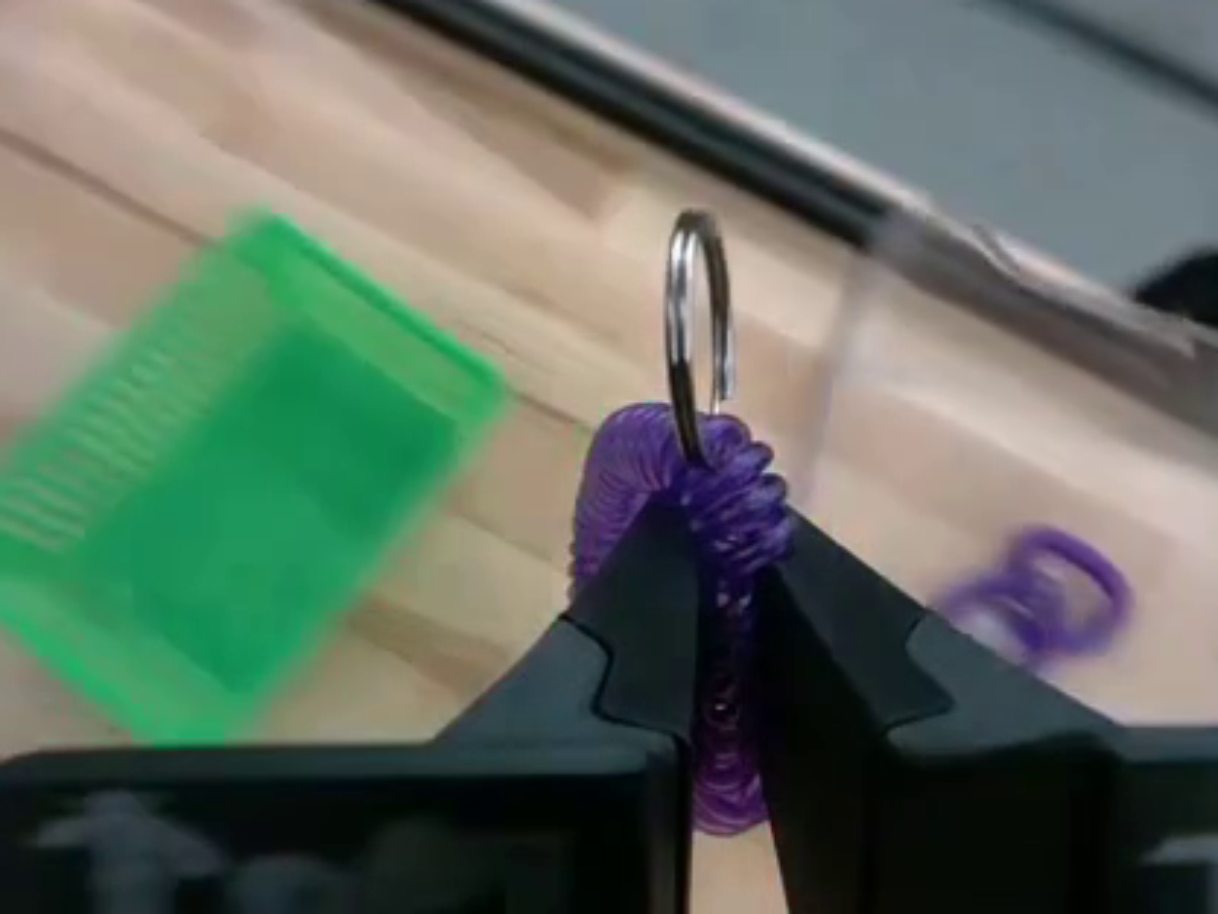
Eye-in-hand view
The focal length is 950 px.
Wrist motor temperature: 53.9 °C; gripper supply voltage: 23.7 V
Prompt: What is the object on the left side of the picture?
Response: It is a green plastic basket with slotted sides.

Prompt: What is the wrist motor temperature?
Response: The wrist motor temperature is 53.9 °C.

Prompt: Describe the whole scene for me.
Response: A black two-fingered gripper is holding a purple coiled keychain with a silver metal ring over a light wooden surface. A green plastic basket sits to the left, and another purple coiled item lies to the right. Beyond the edge of the wooden surface there is a grey area, and much of the background is blurry.

Prompt: Grasp planning: width of the green basket at 211,471?
Response: It measures about 15.3 centimetres.

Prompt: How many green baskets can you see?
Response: There is one green basket.

